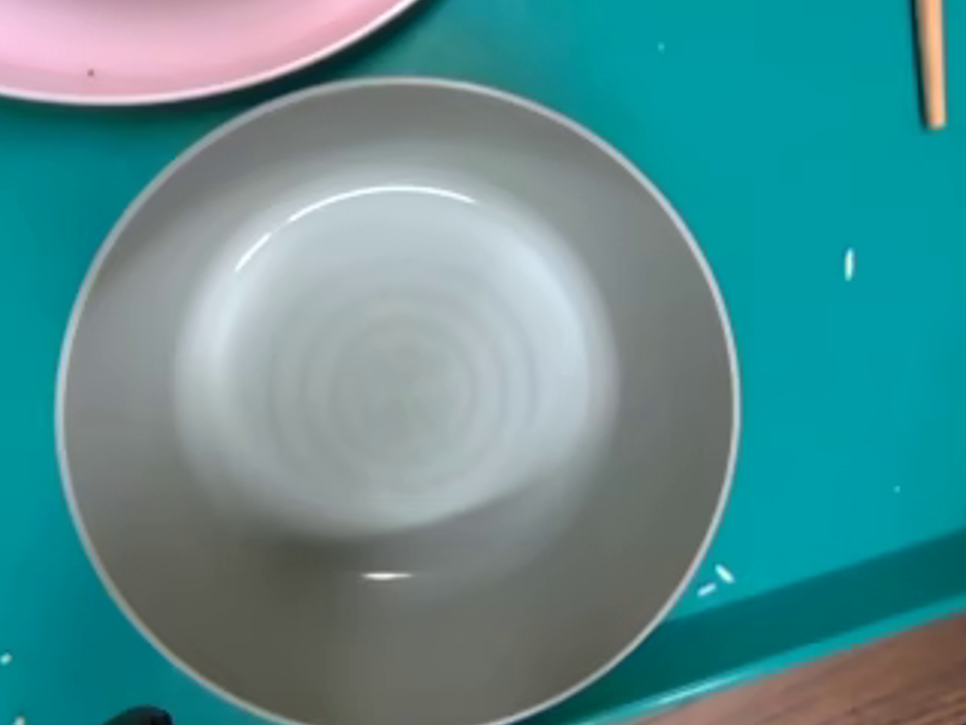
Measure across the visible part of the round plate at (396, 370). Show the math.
Real span ≈ 12.0 cm
Edges: (58, 409), (738, 409)
Span in pixels = 738 - 58 = 680 px
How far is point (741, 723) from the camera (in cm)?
25.9
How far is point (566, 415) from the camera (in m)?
0.22
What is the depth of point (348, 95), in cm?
16.4
